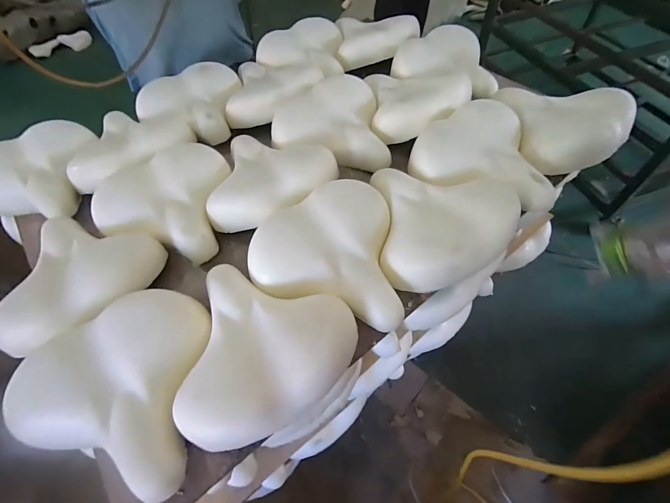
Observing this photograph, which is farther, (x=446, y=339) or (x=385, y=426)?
(x=385, y=426)

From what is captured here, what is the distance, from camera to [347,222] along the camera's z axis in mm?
521

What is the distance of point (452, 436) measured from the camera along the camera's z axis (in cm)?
118.6

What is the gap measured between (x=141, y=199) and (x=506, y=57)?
231.8 cm

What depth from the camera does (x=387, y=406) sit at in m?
1.22

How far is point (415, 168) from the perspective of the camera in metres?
0.62

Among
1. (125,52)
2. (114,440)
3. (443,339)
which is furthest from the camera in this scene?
(125,52)

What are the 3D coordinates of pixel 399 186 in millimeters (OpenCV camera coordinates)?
(110, -111, 579)

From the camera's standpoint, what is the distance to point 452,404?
4.025 ft

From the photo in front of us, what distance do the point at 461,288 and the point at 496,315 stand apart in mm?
683

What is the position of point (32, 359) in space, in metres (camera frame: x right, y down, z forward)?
(-0.388, 0.139, 0.437)

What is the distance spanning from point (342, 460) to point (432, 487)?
11.97 inches

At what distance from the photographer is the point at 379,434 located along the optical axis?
1138 mm

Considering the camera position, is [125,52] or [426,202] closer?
[426,202]

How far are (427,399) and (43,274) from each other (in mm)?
1193

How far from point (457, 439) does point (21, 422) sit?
1.20 m

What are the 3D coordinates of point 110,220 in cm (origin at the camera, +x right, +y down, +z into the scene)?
(-39.1, -5.4, 59.4)

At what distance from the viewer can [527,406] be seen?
1153 millimetres

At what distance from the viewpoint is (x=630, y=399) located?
94.2 cm

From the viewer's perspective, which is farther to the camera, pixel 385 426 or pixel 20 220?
pixel 385 426

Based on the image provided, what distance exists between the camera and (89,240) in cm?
57.0

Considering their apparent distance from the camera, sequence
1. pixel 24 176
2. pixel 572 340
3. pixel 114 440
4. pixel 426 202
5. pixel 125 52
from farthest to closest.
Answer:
1. pixel 572 340
2. pixel 125 52
3. pixel 24 176
4. pixel 426 202
5. pixel 114 440

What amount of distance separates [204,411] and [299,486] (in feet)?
3.19
